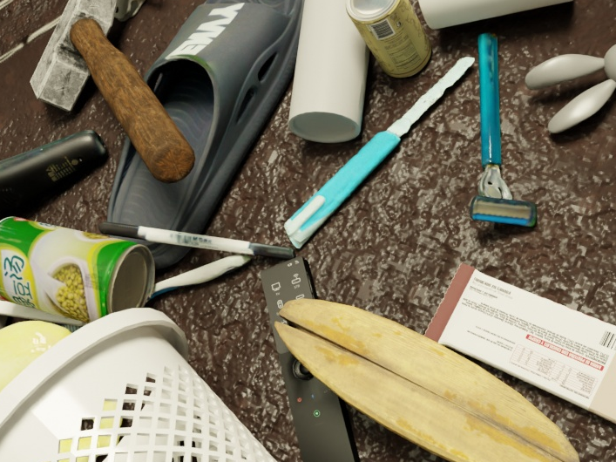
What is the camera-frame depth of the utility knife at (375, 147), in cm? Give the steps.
Opposite edges: (289, 238), (472, 56)
Actual size parallel to the image plane: about 18.2 cm
Apparent size = sqrt((472 - 289)^2 + (238 - 56)^2) = 258 px
Focal length: about 800 px
Distance = focal length * actual size / apparent size = 800 * 18.2 / 258 = 56.4 cm
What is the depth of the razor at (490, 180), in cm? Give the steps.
Opposite edges: (493, 35), (493, 222)
Actual size parallel to the image plane: about 12.4 cm
Apparent size = 222 - 35 = 187 px
Distance = focal length * actual size / apparent size = 800 * 12.4 / 187 = 53.0 cm
